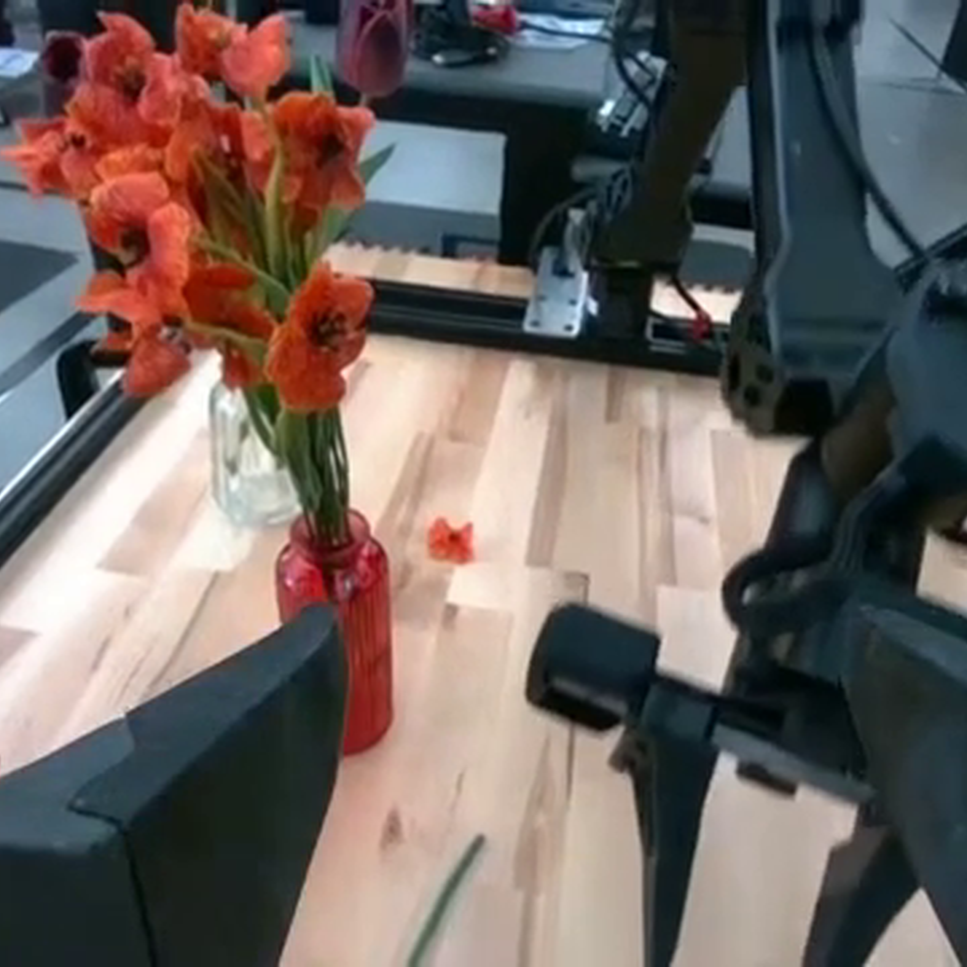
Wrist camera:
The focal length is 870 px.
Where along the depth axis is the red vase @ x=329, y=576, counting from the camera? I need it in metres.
~0.388 m.
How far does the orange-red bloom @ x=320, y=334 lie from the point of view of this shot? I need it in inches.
~8.1 in.
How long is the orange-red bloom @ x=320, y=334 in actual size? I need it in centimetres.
~3.4 cm.
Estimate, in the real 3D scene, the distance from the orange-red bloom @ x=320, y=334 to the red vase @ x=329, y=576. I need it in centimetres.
~20.0 cm.
